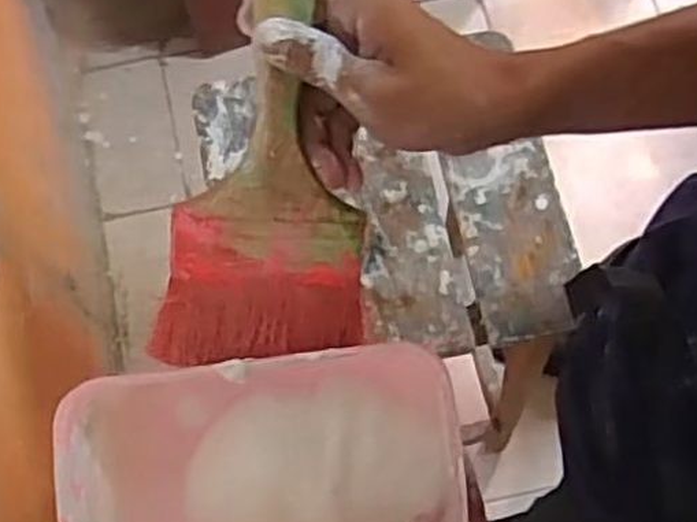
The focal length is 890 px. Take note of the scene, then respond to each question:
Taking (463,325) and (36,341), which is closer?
(463,325)

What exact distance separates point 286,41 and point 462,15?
1.431 metres

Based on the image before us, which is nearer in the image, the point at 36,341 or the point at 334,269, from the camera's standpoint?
the point at 334,269

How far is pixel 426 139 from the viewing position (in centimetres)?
39.5

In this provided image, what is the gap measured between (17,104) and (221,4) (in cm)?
49.2

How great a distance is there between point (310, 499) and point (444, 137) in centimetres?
20.1

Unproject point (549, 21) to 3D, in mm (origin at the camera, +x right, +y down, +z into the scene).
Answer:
(393, -468, 1755)

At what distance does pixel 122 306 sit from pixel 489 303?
0.917 meters

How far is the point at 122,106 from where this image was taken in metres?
1.662

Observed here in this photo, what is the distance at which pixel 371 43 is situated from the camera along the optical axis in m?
0.388

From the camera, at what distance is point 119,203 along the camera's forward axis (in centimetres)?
157.7

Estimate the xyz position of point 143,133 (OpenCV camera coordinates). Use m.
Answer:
(-0.379, -0.235, 1.635)

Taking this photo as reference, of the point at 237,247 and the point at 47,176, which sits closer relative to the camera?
the point at 237,247

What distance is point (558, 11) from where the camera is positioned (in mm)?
1760

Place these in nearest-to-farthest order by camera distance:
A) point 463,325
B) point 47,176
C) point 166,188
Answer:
point 463,325, point 47,176, point 166,188

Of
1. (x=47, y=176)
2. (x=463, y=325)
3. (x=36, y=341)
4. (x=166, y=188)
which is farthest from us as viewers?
(x=166, y=188)

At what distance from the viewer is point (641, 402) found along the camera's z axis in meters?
0.473

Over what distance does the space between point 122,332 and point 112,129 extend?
399 millimetres

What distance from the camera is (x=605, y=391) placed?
524mm

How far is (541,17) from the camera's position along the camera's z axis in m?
1.753

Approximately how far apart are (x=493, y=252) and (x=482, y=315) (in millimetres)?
58

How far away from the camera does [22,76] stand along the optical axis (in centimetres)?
125.9

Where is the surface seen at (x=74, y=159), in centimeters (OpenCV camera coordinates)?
(-50.1, -18.5, 161.7)
